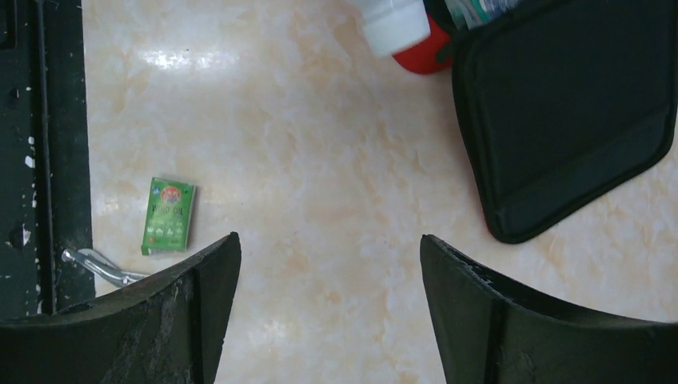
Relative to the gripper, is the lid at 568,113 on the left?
No
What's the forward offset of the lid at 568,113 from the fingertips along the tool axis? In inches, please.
7.2 in
